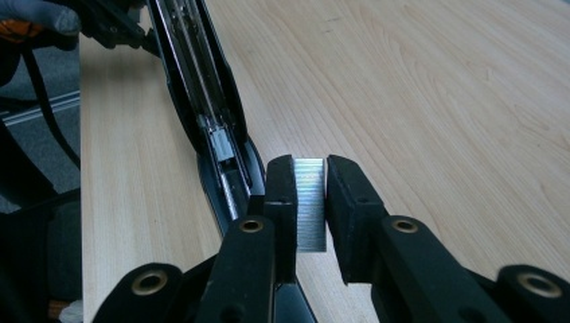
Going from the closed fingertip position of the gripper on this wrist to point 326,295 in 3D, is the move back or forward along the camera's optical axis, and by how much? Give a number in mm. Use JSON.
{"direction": "forward", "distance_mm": 89}

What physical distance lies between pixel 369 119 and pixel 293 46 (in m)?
0.138

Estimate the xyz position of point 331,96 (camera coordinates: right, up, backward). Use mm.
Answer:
(49, 67, -304)

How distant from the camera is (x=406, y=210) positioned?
0.232 meters

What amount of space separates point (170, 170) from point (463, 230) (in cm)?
24.7

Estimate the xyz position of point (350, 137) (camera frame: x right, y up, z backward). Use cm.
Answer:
(6.1, 2.2, -27.3)

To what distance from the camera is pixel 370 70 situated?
32.2cm

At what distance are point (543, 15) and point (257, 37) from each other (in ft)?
1.166

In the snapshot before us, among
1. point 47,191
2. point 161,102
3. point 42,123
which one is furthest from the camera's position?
point 42,123

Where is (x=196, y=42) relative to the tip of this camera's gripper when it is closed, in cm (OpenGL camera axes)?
(-7.1, 9.1, -9.5)

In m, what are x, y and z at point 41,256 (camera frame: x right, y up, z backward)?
(-0.252, -0.098, -0.300)

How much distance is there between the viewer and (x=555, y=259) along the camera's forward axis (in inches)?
8.13

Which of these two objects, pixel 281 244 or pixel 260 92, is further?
pixel 260 92

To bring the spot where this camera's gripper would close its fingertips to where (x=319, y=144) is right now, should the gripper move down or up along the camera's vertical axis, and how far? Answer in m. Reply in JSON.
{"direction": "up", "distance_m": 0.022}

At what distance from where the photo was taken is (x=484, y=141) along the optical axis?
0.263m

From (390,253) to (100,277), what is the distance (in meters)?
0.228

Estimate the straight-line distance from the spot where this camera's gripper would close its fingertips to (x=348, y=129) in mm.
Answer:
178

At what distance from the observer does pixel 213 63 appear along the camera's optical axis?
0.684ft

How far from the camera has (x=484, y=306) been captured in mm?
48

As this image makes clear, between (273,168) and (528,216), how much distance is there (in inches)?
9.27

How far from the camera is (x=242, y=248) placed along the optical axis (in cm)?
6.2

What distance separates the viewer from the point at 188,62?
209 mm

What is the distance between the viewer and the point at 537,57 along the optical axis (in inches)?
12.63

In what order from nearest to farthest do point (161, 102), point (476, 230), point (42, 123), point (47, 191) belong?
point (476, 230) → point (161, 102) → point (47, 191) → point (42, 123)

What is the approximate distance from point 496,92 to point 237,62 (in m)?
0.278

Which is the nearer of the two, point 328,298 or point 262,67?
point 328,298
